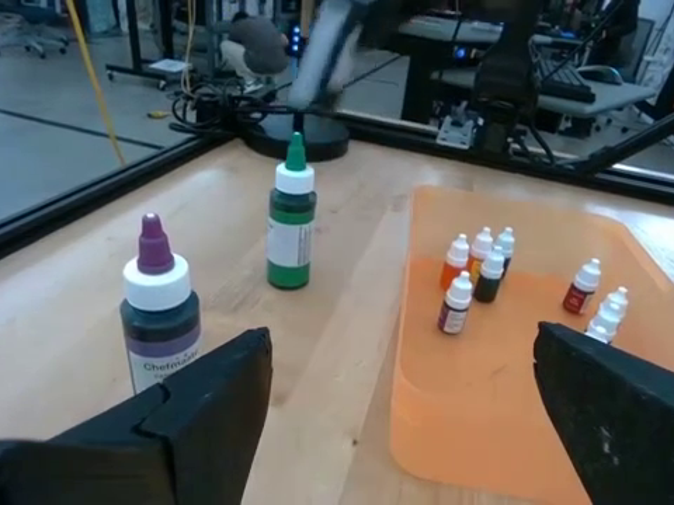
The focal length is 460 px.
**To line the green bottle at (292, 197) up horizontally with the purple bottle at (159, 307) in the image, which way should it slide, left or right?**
left

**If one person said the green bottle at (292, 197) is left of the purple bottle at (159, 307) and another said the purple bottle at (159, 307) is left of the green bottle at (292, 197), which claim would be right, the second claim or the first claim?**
the second claim

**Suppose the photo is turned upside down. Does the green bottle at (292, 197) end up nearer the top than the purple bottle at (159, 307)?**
no

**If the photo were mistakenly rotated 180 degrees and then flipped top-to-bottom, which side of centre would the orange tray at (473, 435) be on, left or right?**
left

